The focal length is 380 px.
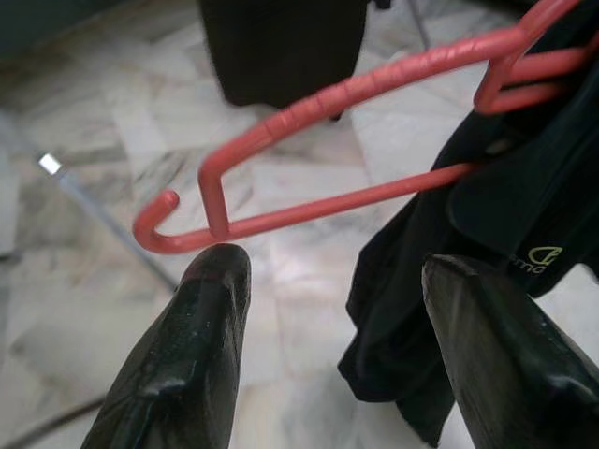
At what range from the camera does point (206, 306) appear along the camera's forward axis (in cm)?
6.7

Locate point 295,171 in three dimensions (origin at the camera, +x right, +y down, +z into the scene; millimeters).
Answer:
(-22, -146, 1030)

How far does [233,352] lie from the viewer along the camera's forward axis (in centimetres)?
7.4

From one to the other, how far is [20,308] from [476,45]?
3.410 feet

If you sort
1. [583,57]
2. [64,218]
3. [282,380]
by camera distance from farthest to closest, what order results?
1. [64,218]
2. [282,380]
3. [583,57]

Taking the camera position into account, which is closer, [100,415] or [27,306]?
[100,415]

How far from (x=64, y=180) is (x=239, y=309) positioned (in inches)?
29.41

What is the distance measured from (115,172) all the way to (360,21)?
0.756 metres

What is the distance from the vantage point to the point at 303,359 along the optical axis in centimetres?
78.2

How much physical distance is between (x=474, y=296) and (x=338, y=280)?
2.628 feet

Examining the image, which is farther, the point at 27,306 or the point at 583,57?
the point at 27,306

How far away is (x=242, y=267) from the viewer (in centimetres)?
8.9

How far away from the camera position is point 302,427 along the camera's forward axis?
0.721 metres

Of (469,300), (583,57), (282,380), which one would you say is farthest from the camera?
(282,380)

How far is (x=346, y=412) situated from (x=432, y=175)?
663 millimetres

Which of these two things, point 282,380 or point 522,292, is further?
point 282,380

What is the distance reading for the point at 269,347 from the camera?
0.796 m

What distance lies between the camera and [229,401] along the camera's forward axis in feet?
0.238

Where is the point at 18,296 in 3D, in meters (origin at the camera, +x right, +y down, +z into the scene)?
(-0.656, 0.165, 0.863)

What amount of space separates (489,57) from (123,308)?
0.887 metres

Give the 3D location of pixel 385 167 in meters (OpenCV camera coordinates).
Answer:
(0.223, -0.156, 1.028)

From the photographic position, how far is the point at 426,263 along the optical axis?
10.3 centimetres

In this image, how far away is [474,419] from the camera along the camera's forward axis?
7.4 cm
